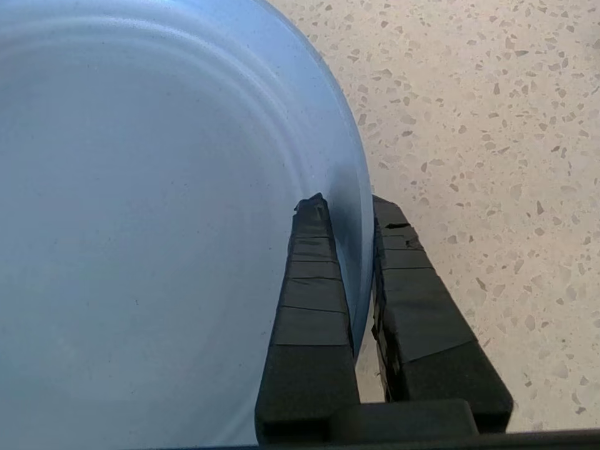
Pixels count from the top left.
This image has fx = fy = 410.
[request] Is the speckled countertop at <544, 188> less than 20 cm out from the lens?
[reply] yes
[request] closer one? the surface at <37, 221> / the surface at <507, 343>
[reply] the surface at <507, 343>
[request] the surface at <551, 369> or the surface at <120, 27> nearer to camera
[reply] the surface at <551, 369>
[request] How far from the camera would you say the round matte light-blue plate at <107, 219> is? Round it.
[reply] 15 cm
[request] Please determine how far apart the speckled countertop at <544, 188> and the round matte light-blue plate at <107, 219> are. Round it.
[reply] 15 cm
[request] Need the closer of the surface at <129, 99> and the surface at <217, 347> to the camera.
[reply] the surface at <217, 347>
[request] Could you estimate how far the surface at <451, 79> is from the camera? Round it.
[reply] 14 cm
